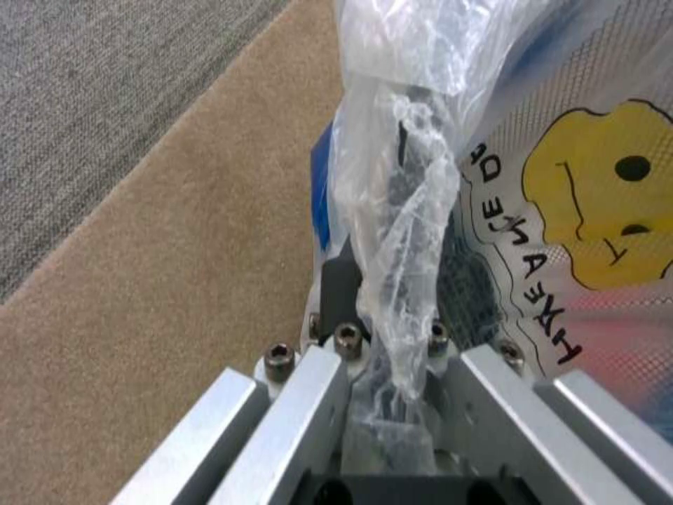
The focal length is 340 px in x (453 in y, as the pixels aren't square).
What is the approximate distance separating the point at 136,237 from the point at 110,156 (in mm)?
87

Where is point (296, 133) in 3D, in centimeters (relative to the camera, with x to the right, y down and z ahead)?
(-5.0, -12.0, 45.1)

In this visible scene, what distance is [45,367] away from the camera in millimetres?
304

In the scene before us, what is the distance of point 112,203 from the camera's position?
14.31 inches

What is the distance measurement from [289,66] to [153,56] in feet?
0.581

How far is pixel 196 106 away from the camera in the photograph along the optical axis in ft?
1.400

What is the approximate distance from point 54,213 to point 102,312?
0.102 meters

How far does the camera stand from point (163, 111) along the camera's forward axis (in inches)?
16.53

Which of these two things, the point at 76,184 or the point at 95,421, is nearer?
the point at 95,421

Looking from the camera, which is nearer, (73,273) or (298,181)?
(73,273)

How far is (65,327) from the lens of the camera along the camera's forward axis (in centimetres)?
31.7

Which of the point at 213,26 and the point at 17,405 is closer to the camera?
the point at 17,405

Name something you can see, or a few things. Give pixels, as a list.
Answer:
- crinkly printed bag (596,210)

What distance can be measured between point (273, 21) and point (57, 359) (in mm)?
420

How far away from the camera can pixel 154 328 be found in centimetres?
33.6

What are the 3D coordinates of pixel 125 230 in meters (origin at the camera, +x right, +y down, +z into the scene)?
(-0.221, -0.019, 0.358)

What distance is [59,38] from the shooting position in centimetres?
41.6

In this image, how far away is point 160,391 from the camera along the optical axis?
320 millimetres
